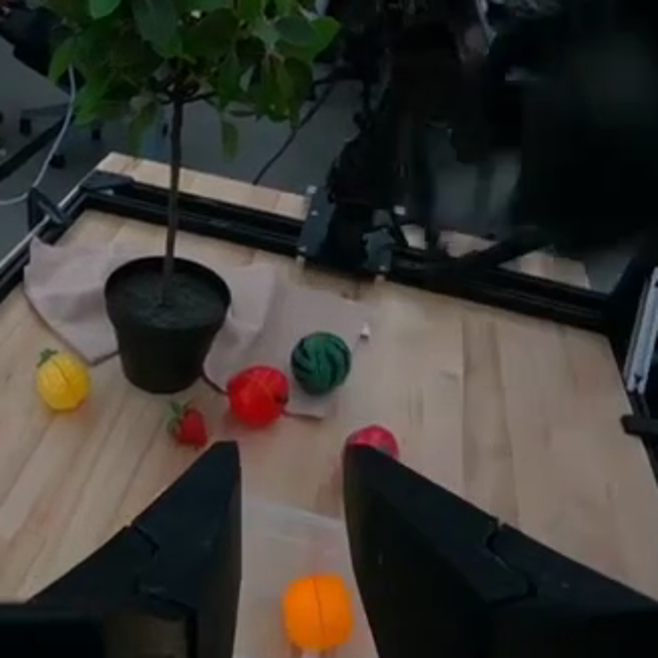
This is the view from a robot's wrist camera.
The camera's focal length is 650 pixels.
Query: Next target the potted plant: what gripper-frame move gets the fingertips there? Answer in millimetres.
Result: The three-part move needed to put the fingertips on the potted plant is 58 millimeters to the left, 100 millimeters up and 335 millimeters forward.
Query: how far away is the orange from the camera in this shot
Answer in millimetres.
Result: The distance from the camera to the orange is 456 millimeters.
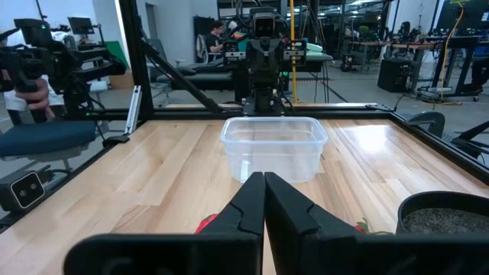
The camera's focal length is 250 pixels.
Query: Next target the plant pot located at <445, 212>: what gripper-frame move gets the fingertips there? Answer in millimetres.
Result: The three-part move needed to put the fingertips on the plant pot located at <445, 212> is 174 millimeters to the right, 85 millimeters down and 91 millimeters forward.
